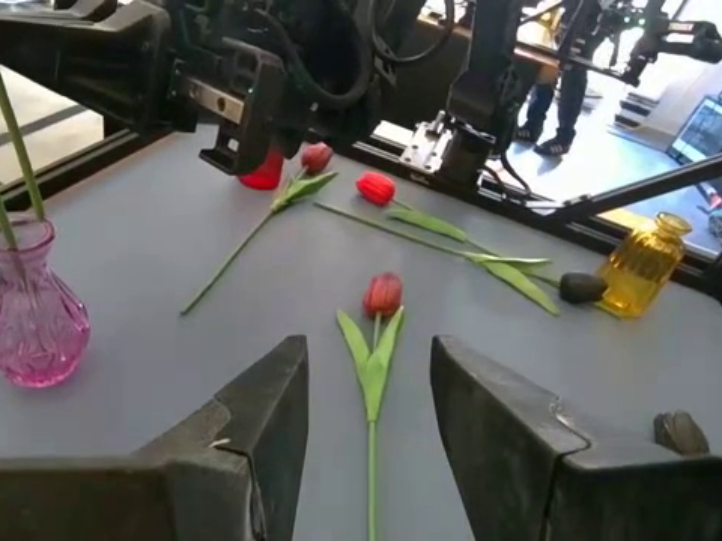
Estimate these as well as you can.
camera to the spot at (x=283, y=394) distance pls
a: 7 cm
b: 4 cm

a

depth from camera for the spot at (x=274, y=373)
a: 8 cm
b: 3 cm
c: 5 cm
d: 1 cm

a

The spot at (x=533, y=391) vs the spot at (x=588, y=271): is the first one nearer the camera?
a: No
b: Yes

b

Please estimate how far the spot at (x=283, y=394) lies from the spot at (x=533, y=391).
a: 2 cm
b: 7 cm
c: 4 cm

c

Could you estimate how far the spot at (x=649, y=326) is from the camera?
a: 30 cm
b: 56 cm
c: 107 cm
d: 203 cm

b

